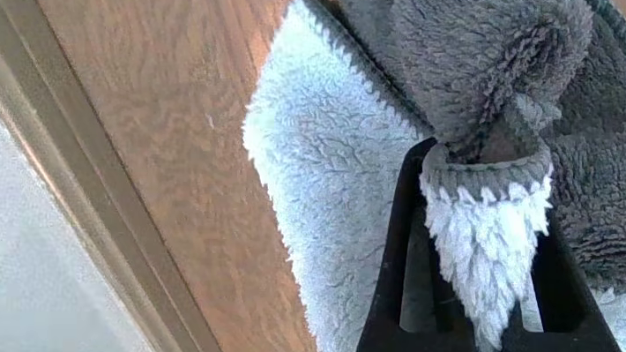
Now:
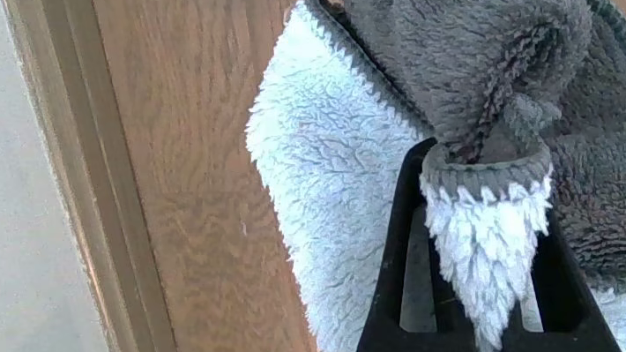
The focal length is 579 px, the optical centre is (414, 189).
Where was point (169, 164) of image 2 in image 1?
[112, 59]
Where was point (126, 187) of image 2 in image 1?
[69, 90]
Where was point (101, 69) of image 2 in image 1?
out of view
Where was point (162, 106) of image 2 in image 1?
out of view
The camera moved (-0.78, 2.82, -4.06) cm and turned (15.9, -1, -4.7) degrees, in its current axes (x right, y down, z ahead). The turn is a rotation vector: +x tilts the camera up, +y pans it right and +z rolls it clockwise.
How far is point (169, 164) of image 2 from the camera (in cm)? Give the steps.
Same point in image 1: (112, 59)
Lens distortion: small
With the camera's turn undone = (112, 59) rotated by (-15.9, 1, 4.7) degrees = (138, 199)
Disparity in y = 199 - 164 = 35 px
Pixels from centre = 199 - 189 = 10 px
Depth = (focal length * move down - pixels from centre * move ahead) / disparity = (579 * 2.82 - 10 * (-4.06)) / 35 = (1632.78 - (-40.6)) / 35 = 1673.38 / 35 = 47.8 cm
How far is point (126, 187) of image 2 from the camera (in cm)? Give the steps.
Same point in image 1: (69, 90)
Lens distortion: small
With the camera's turn undone = (69, 90) rotated by (-15.9, 1, 4.7) degrees = (90, 225)
Disparity in y = 225 - 187 = 38 px
Pixels from centre = 225 - 189 = 36 px
Depth = (focal length * move down - pixels from centre * move ahead) / disparity = (579 * 2.82 - 36 * (-4.06)) / 38 = (1632.78 - (-146.16)) / 38 = 1778.94 / 38 = 46.8 cm
